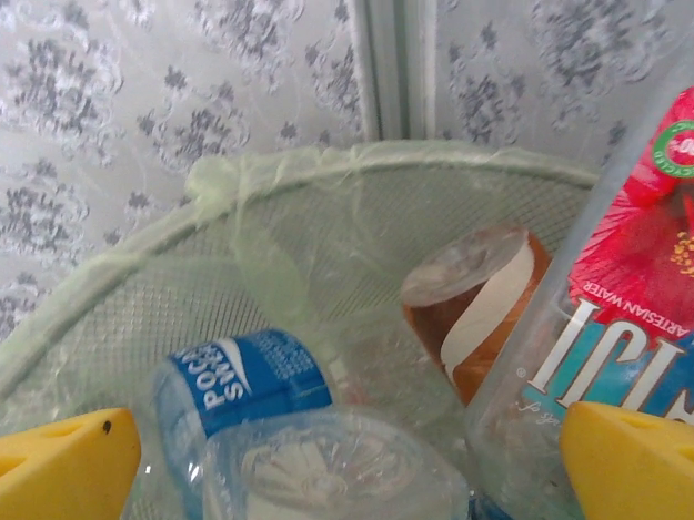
Q: What is the Euclidean distance between the spot at (27,251) and the spot at (495,192)? I need it in meters.
A: 0.287
Q: Is the spot at (68,332) more remote from the camera than the spot at (249,27)? Yes or no?
A: No.
Q: Give me the difference in range between the spot at (27,251) and the spot at (495,192), the first being farther. I need it in meters.
A: 0.120
